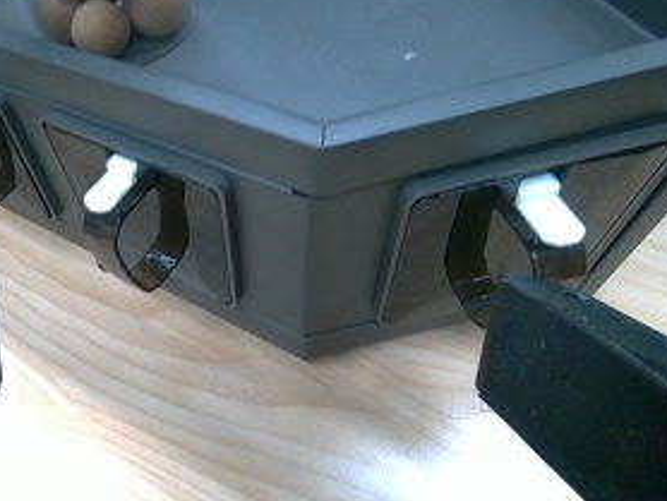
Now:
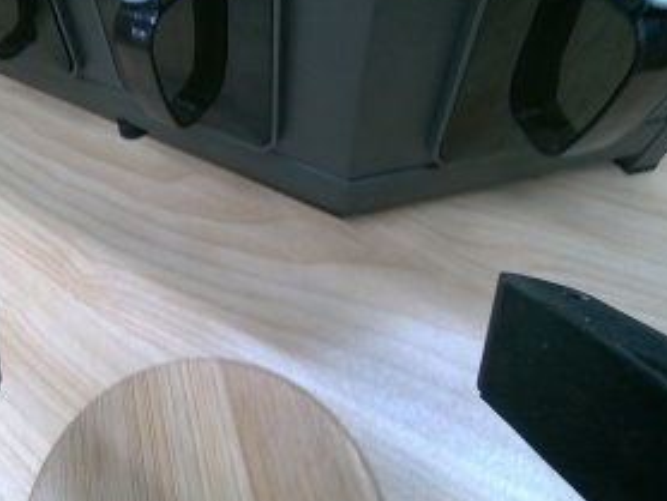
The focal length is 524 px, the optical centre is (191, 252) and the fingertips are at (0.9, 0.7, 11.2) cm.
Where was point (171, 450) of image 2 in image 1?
out of view
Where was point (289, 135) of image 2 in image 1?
[248, 298]
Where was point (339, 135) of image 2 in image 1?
[292, 305]
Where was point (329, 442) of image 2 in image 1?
out of view
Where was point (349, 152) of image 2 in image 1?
[302, 316]
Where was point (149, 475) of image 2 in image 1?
out of view
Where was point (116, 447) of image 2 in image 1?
out of view
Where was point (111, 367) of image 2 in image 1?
out of view
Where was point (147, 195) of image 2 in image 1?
[124, 332]
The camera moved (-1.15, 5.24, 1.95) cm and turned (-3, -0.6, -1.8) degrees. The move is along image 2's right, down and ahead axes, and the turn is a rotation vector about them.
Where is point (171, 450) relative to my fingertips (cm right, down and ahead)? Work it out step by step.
Match in image 1: out of view, so can't triangulate
Depth by eye ≈ 9.9 cm
Right of the camera = (x − centre x) × depth / focal length = (171 − 191) × 9.9 / 524 = -0.4 cm
Down from the camera = (y − centre y) × depth / focal length = (450 − 252) × 9.9 / 524 = 3.7 cm
Offset = (right, down, depth) − fingertips = (-0.4, 3.7, 9.9) − (0.9, 0.7, 11.2) = (-1.3, 3.0, -1.3) cm
Would the fingertips close on that exact spot? no
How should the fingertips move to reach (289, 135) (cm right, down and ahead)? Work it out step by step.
Match in image 1: (248, 298)
Lens distortion: small
With the camera's turn undone = (248, 298) rotated by (3, 0.6, 1.8) degrees = (252, 272)
Disparity in y = 272 − 135 = 137 px
Pixels from centre = 272 − 252 = 20 px
Depth = (focal length × move down − pixels from centre × move ahead) / disparity = (524 × 5.24 − 20 × 1.95) / 137 = (2745.76 − 39) / 137 = 2706.76 / 137 = 19.8 cm
Right of the camera = (x − centre x) × depth / focal length = (289 − 191) × 19.8 / 524 = 3.7 cm
Down from the camera = (y − centre y) × depth / focal length = (135 − 252) × 19.8 / 524 = -4.4 cm
Offset = (right, down, depth) − fingertips = (3.7, -4.4, 19.8) − (0.9, 0.7, 11.2) = (2.8, -5.1, 8.6) cm
Would the fingertips close on that exact spot? no
